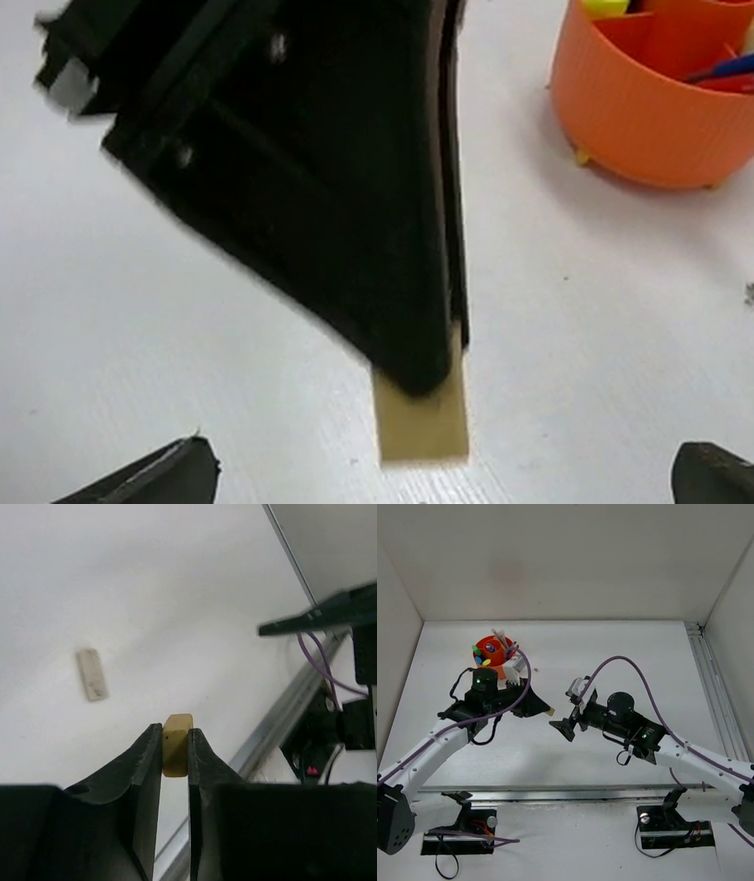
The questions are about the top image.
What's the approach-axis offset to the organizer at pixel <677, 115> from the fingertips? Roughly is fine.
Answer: 30 cm.
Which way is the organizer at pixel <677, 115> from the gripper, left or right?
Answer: Right.
